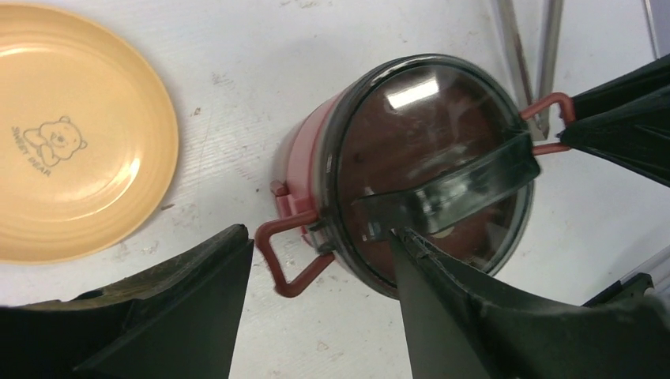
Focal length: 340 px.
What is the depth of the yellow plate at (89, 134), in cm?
27.7
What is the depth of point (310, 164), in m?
0.186
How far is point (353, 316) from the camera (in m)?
0.381
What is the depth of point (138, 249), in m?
0.310
